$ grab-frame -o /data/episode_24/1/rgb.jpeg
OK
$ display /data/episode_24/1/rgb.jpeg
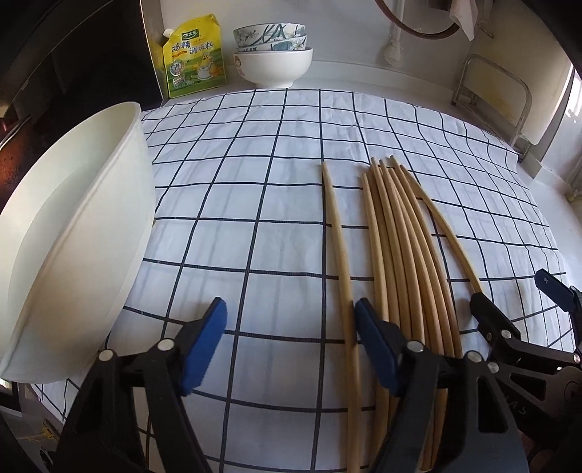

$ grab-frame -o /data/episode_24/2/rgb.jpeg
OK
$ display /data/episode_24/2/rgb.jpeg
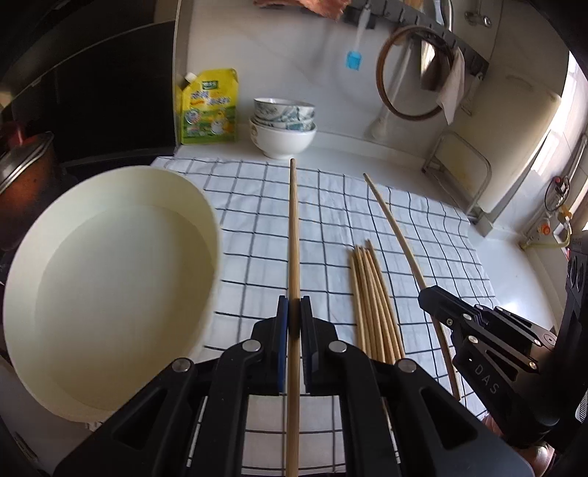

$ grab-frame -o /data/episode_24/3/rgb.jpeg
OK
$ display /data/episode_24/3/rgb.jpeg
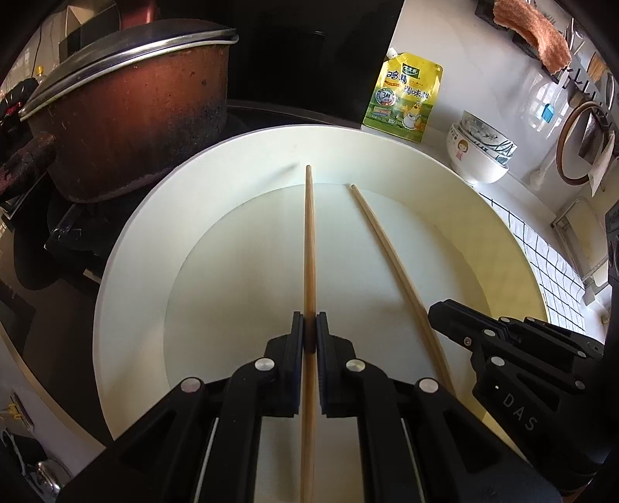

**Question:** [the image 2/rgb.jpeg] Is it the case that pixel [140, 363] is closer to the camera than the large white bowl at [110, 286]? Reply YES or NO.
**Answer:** YES

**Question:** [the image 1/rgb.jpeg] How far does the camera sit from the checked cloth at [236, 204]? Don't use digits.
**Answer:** sixteen centimetres

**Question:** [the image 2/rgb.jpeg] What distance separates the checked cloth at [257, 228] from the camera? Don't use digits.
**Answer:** thirty centimetres

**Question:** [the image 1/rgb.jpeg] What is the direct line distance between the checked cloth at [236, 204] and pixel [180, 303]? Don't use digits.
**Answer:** eight centimetres

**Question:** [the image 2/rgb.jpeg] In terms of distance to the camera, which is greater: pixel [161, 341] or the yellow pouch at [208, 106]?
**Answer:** the yellow pouch at [208, 106]

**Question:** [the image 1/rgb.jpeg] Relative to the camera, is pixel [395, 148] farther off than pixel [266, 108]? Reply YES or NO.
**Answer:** NO

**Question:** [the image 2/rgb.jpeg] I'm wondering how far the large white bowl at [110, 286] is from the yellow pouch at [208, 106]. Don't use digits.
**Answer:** forty-one centimetres

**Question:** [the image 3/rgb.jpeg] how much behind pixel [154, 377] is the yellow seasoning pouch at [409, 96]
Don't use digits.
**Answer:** twenty-four centimetres

